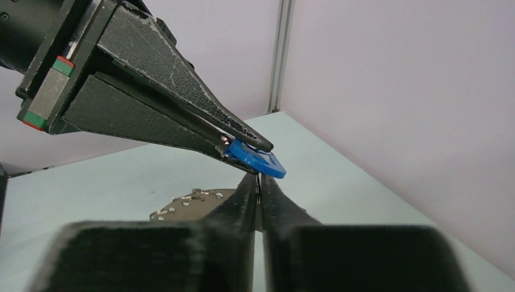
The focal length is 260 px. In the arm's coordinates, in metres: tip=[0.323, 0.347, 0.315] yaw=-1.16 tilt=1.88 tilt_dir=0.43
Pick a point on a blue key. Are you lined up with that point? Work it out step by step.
Blue key: at (259, 182)
Spot straight below the gripper: below the picture
Error right in the picture ≈ -0.001 m
Error up in the picture ≈ -0.022 m, after correcting for the viewing angle (in raw pixels, the point is above the landing spot)
Picture right, in the arm's axes = (cos(yaw), sin(yaw)) = (cos(-1.16), sin(-1.16)) = (0.399, -0.917)
Picture up, in the arm's axes = (-sin(yaw), cos(yaw)) = (0.917, 0.399)
Move = error right · picture right + error up · picture up = -0.001 · (0.399, -0.917) + (-0.022) · (0.917, 0.399) = (-0.021, -0.008) m
New position = tip + move = (0.323, 0.347) + (-0.021, -0.008) = (0.302, 0.339) m
Distance to move = √((-0.021)² + (-0.008)²) = 0.022 m
Lined up (within 0.02 m)? 0.022 ≥ 0.02, so no
